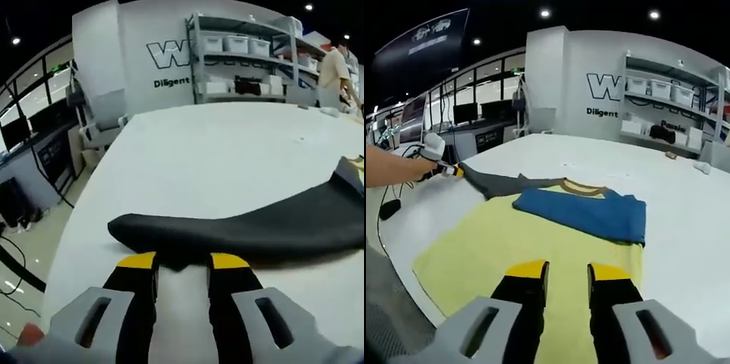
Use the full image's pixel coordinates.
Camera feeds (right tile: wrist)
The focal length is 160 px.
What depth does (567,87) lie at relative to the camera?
7.830ft

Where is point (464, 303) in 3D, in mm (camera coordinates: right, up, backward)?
(-119, -161, -147)

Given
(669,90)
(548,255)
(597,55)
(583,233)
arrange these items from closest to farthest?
(548,255), (583,233), (669,90), (597,55)

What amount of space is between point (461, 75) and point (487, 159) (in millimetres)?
4918

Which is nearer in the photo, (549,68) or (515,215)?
(515,215)

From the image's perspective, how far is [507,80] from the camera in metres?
3.171

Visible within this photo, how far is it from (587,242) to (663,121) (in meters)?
2.697

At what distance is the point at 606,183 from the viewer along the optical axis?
45.5cm

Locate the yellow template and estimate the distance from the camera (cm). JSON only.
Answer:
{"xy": [506, 250], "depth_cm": 24.1}

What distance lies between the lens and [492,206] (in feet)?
1.144

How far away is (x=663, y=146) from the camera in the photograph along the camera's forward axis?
201.3 centimetres

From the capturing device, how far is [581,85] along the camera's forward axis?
2300 mm

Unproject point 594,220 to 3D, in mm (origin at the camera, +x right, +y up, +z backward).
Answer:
(90, -74, -295)

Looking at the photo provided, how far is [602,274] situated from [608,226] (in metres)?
0.210

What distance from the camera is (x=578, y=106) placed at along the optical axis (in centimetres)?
247.1

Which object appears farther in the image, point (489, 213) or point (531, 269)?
point (489, 213)

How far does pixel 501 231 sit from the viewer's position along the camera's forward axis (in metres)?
0.281

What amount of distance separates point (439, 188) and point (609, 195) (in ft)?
1.718

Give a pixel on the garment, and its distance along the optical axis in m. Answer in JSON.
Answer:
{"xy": [583, 211], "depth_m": 0.323}
